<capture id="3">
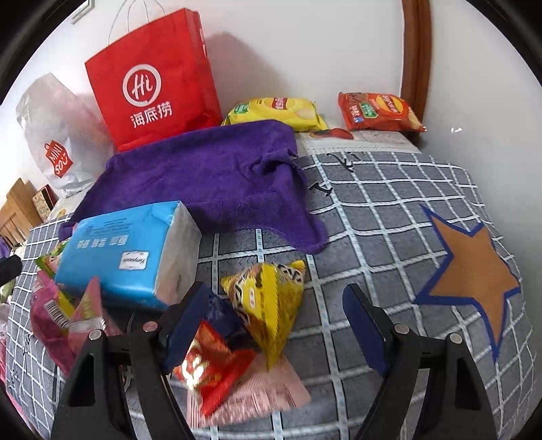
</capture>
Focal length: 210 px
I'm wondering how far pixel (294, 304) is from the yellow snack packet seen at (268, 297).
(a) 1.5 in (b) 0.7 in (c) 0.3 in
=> a
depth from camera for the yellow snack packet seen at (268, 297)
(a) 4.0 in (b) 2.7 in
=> a
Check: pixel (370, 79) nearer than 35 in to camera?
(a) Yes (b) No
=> a
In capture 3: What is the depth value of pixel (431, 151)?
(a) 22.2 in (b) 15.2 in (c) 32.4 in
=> b
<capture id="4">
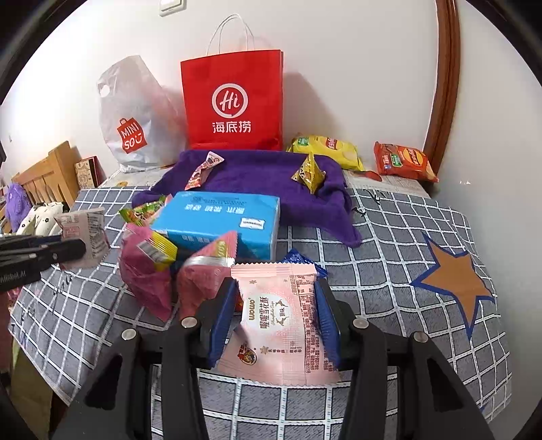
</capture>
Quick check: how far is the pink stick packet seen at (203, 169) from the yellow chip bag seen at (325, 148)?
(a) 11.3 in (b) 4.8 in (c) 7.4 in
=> a
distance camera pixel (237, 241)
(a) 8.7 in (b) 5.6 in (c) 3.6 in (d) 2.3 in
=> a
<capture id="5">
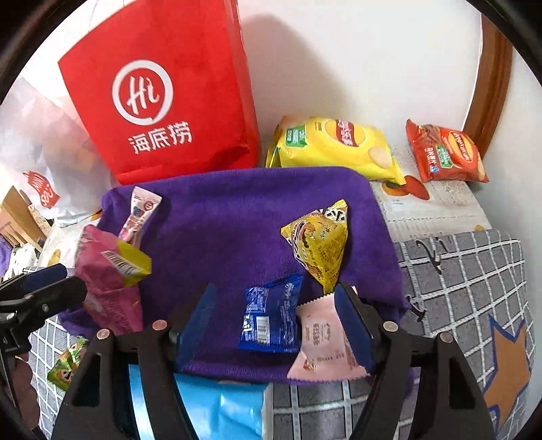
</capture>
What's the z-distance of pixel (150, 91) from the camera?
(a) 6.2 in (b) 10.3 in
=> a
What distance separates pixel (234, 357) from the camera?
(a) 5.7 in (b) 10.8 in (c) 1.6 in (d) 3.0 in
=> a
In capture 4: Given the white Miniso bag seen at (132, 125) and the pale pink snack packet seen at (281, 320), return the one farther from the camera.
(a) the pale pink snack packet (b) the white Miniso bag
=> b
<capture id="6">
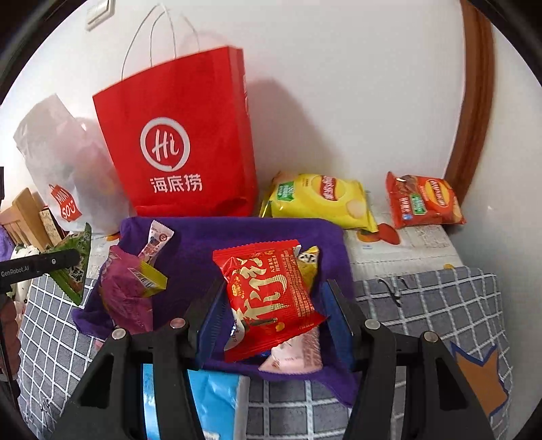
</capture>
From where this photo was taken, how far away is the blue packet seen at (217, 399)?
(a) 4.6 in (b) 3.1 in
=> a
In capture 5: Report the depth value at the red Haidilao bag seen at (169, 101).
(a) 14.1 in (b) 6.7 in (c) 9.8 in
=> b
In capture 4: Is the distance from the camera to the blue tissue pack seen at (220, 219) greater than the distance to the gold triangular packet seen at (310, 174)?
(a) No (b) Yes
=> a
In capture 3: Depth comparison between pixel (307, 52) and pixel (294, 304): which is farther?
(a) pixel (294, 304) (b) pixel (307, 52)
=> b
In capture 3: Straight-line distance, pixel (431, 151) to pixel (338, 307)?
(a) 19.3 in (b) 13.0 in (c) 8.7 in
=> a
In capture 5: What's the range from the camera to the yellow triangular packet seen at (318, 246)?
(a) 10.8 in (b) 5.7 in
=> b
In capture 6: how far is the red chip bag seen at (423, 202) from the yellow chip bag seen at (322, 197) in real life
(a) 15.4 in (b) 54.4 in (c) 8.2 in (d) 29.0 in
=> c
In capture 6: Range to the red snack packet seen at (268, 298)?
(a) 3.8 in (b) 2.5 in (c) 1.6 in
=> a
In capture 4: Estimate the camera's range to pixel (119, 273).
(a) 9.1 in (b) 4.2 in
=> a
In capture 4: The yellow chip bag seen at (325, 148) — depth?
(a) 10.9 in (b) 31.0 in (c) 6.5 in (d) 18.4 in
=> d
